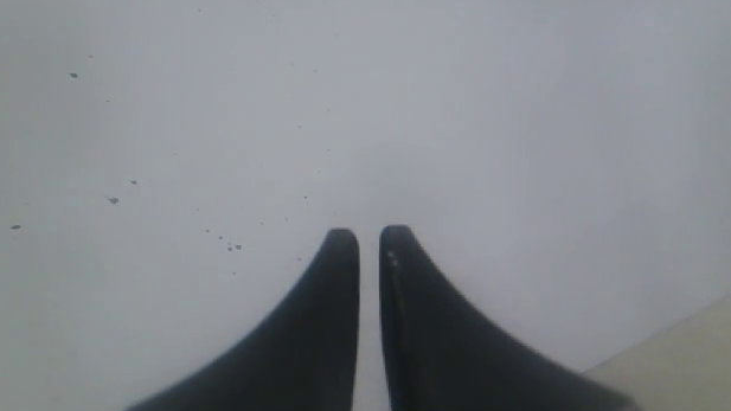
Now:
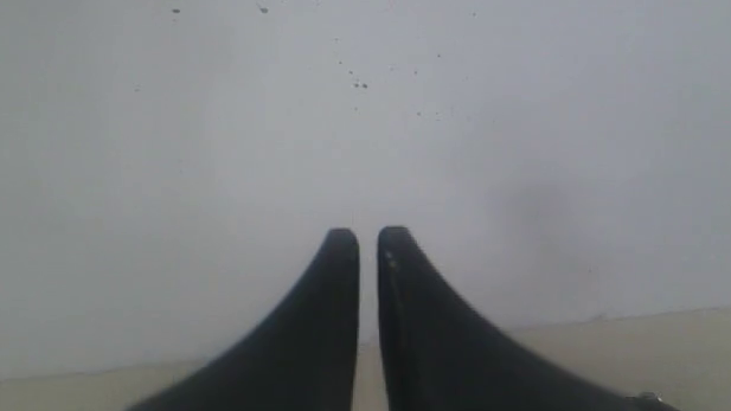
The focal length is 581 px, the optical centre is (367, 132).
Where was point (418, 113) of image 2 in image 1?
[298, 257]
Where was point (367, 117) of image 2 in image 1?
[248, 277]
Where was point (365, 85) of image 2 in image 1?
[239, 246]
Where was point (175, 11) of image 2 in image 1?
[16, 227]
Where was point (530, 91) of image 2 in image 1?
[398, 208]
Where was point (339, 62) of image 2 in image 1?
[206, 230]
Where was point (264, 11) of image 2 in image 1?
[114, 201]
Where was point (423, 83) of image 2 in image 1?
[296, 228]
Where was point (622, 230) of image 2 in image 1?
[515, 310]
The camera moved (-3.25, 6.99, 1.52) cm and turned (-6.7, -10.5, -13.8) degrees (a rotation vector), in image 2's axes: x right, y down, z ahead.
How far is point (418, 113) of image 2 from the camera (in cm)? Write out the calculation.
Match in image 1: (298, 257)
Lens distortion: small
Without the rotation = (298, 257) rotated by (6.7, 10.5, 13.8) degrees = (385, 180)
Disparity in y = 180 - 113 = 67 px
Pixels from centre = 180 - 132 = 48 px
Depth = (focal length * move down - pixels from centre * move ahead) / disparity = (581 * 6.99 - 48 * 1.52) / 67 = (4061.19 - 72.96) / 67 = 3988.23 / 67 = 59.5 cm
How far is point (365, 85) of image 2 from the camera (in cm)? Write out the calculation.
Match in image 1: (239, 246)
Lens distortion: small
Without the rotation = (239, 246) rotated by (6.7, 10.5, 13.8) degrees = (333, 155)
Disparity in y = 155 - 85 = 70 px
Pixels from centre = 155 - 132 = 23 px
Depth = (focal length * move down - pixels from centre * move ahead) / disparity = (581 * 6.99 - 23 * 1.52) / 70 = (4061.19 - 34.96) / 70 = 4026.23 / 70 = 57.5 cm
